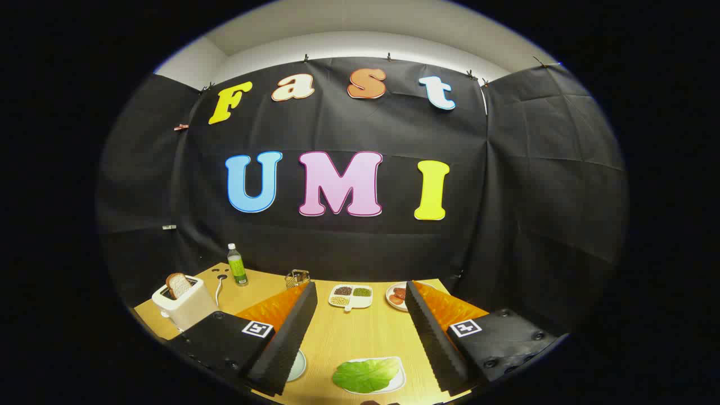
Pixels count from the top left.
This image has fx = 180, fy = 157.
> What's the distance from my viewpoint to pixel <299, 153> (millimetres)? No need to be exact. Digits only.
774
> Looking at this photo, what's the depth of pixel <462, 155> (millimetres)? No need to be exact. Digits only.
844
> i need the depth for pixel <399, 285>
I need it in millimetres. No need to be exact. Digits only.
701
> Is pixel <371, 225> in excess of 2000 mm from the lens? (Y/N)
N.
